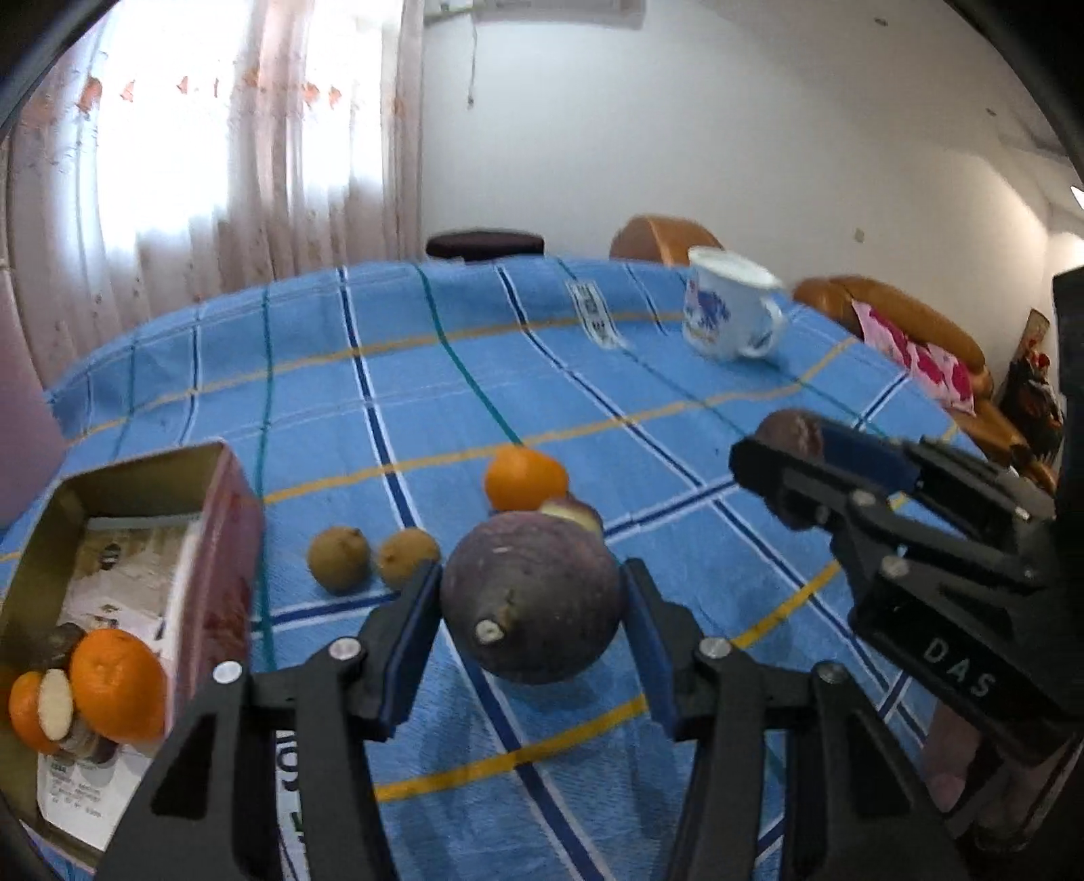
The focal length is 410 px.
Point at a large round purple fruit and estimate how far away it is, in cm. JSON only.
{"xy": [532, 597], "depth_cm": 9.2}
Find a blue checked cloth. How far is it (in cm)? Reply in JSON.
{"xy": [434, 407], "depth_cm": 27.1}
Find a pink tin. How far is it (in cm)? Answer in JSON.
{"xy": [224, 556], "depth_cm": 13.0}
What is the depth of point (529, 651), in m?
0.09
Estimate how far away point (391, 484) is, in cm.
21.0
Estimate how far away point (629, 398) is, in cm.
29.7
